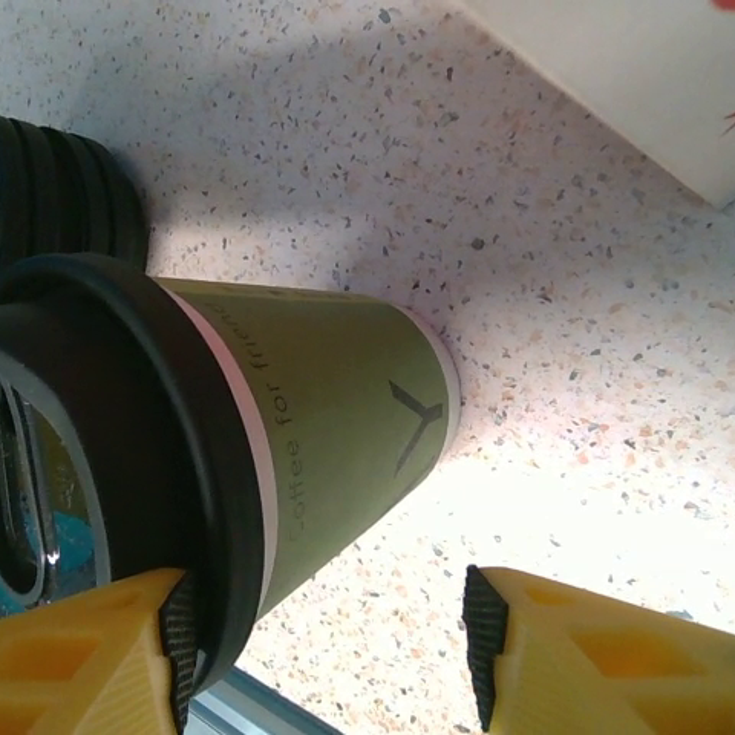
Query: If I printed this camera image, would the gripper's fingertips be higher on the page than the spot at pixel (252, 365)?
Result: no
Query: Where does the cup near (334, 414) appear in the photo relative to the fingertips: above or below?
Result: above
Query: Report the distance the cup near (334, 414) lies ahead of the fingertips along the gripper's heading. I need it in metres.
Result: 0.030 metres
